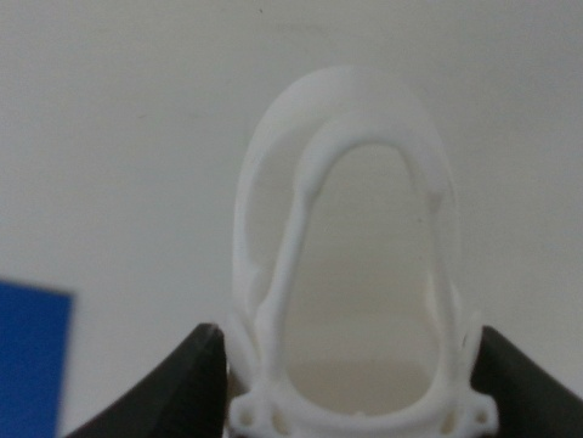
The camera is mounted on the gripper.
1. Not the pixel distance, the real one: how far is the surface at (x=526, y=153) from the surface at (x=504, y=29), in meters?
0.042 m
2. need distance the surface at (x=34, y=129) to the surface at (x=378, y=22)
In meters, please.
0.117 m
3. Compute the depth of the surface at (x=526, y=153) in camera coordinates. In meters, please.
0.185 m
